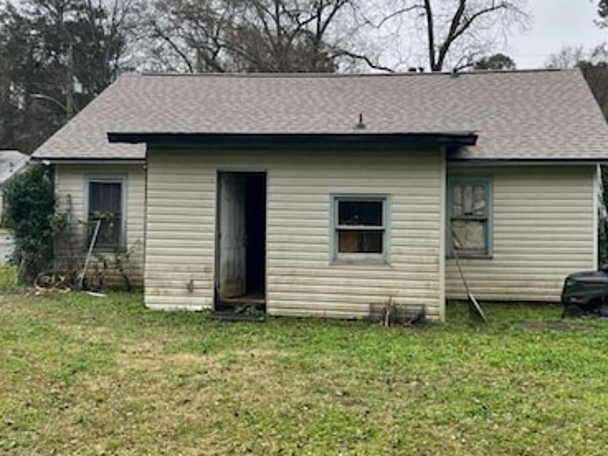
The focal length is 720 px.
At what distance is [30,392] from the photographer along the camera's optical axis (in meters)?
6.60

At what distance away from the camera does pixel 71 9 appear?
1566 inches

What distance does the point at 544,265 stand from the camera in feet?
40.6

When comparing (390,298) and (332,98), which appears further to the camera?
(332,98)

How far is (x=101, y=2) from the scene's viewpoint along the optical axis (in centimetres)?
3850

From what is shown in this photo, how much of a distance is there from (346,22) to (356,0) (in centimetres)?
104

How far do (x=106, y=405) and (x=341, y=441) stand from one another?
2.17 m

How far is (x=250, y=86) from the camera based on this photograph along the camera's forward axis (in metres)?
16.1

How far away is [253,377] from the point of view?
715 cm

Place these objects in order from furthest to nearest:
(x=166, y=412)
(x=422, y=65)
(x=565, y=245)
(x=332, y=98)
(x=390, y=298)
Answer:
(x=422, y=65) > (x=332, y=98) > (x=565, y=245) > (x=390, y=298) > (x=166, y=412)

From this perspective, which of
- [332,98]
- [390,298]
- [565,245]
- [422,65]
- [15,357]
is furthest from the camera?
[422,65]

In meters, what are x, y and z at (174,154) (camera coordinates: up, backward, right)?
(1.13, -10.99, -1.97)

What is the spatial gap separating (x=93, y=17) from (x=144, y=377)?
35.7 metres

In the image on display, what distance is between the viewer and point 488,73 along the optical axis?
15.9m

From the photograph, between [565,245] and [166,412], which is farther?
[565,245]

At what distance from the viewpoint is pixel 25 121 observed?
47.4 metres

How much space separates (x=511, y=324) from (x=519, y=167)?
331cm

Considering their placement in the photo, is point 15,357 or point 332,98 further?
point 332,98

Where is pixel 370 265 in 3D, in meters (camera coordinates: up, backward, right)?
(-0.54, -10.45, 0.98)

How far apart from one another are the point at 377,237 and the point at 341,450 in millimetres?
5703

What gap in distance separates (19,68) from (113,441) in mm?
43817

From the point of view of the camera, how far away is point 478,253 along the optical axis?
41.6ft

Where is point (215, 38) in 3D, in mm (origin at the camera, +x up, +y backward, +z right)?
(8597, -32424, -3999)
